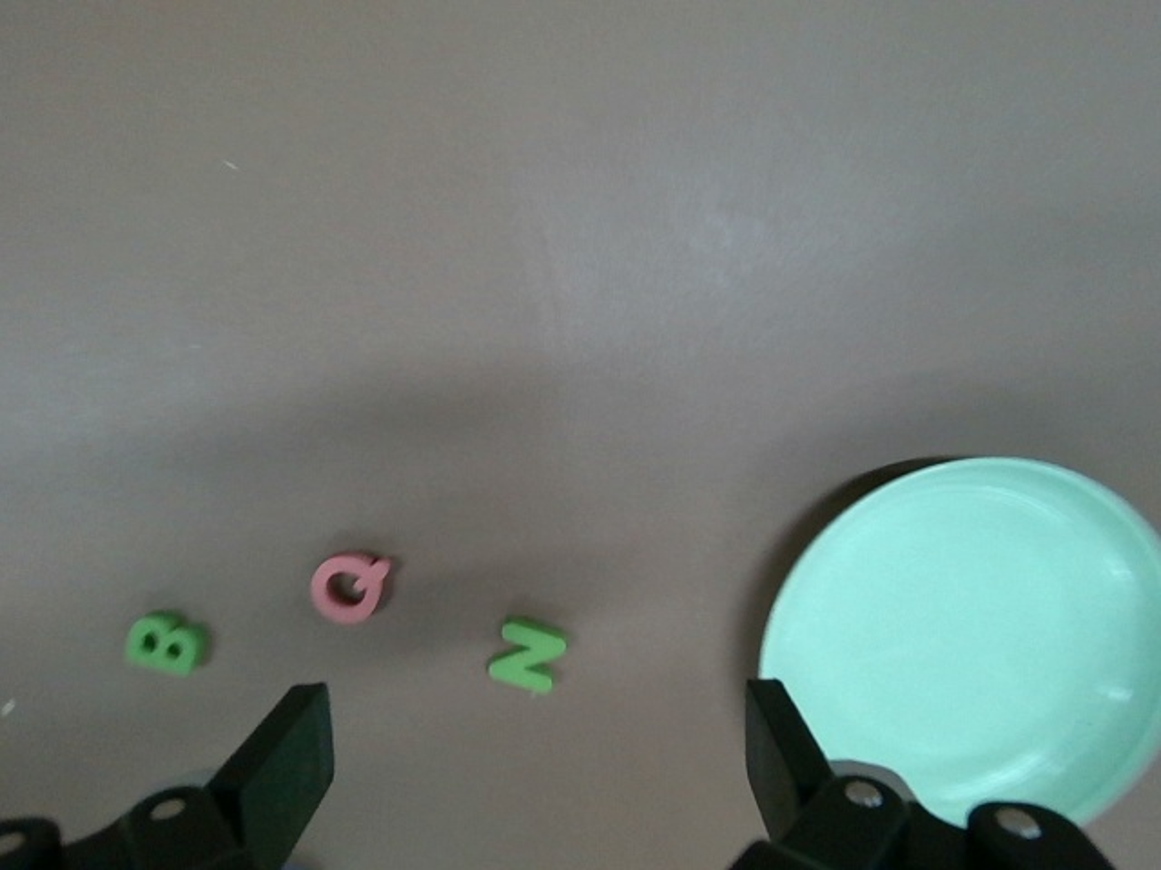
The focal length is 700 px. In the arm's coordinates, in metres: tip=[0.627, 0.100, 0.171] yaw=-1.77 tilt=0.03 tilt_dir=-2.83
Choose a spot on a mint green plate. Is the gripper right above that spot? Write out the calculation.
Mint green plate: at (962, 642)
Going straight down, the gripper lands at: (553, 513)
Error right in the picture: about 0.200 m
Error up in the picture: about -0.068 m
Picture right, in the arm's axes = (cos(yaw), sin(yaw)) = (cos(-1.77), sin(-1.77)) = (-0.198, -0.980)
Picture up, in the arm's axes = (-sin(yaw), cos(yaw)) = (0.980, -0.198)
Move = error right * picture right + error up * picture up = 0.200 * (-0.198, -0.980) + (-0.068) * (0.980, -0.198) = (-0.106, -0.183) m
Goal = tip + move = (0.627, 0.100) + (-0.106, -0.183) = (0.521, -0.083) m
Length of the move = sqrt((-0.106)^2 + (-0.183)^2) = 0.211 m
Lined up (within 0.02 m)? 0.211 >= 0.02, so no
